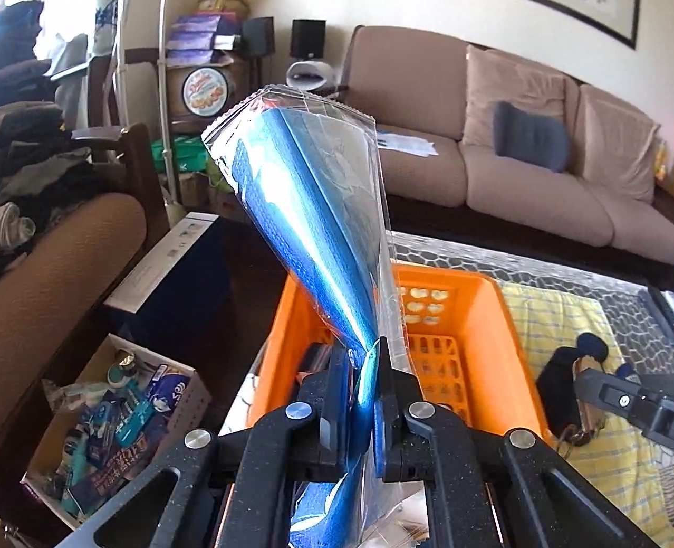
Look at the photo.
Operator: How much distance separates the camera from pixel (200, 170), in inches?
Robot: 54.1 inches.
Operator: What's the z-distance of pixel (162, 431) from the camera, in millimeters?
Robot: About 445 millimeters from the camera.
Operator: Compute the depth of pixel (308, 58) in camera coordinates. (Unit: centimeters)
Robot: 139.8 centimeters or so.
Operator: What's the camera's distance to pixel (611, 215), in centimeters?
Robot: Around 93.9 centimeters.
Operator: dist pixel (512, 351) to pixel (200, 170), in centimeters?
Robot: Close to 147.4 centimeters.
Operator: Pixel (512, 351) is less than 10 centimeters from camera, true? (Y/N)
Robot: N
